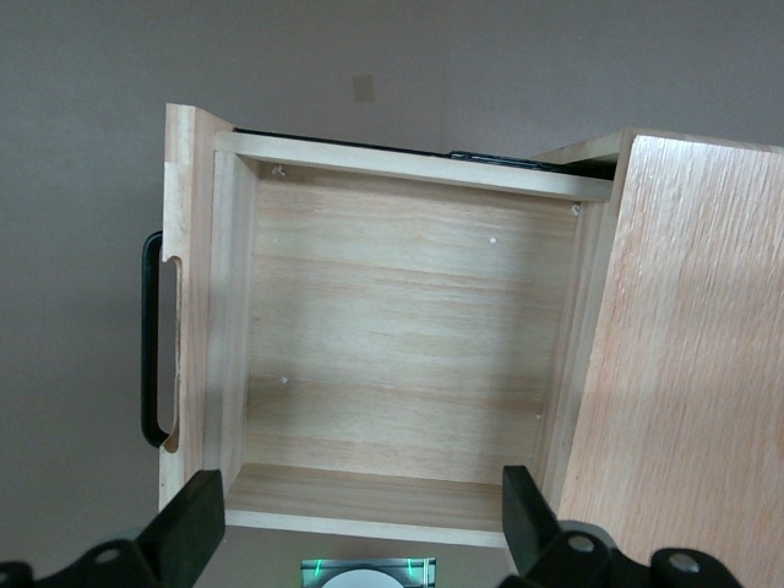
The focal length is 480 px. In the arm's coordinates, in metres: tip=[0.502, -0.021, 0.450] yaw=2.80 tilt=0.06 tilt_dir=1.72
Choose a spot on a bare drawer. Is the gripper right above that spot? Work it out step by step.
Bare drawer: at (392, 355)
Where the gripper would land: (371, 302)
Offset right in the picture ≈ 0.017 m
Offset up in the picture ≈ -0.047 m
Picture right, in the arm's axes = (cos(yaw), sin(yaw)) = (cos(2.80), sin(2.80)) = (-0.942, 0.335)
Picture up, in the arm's axes = (-sin(yaw), cos(yaw)) = (-0.335, -0.942)
Move = offset right × picture right + offset up × picture up = 0.017 × (-0.942, 0.335) + (-0.047) × (-0.335, -0.942) = (0.000, 0.050) m
New position = tip + move = (0.502, -0.021) + (0.000, 0.050) = (0.502, 0.029) m
Distance to move = √(0.000² + 0.050²) = 0.050 m
Lined up (within 0.02 m)? 0.050 ≥ 0.02, so no
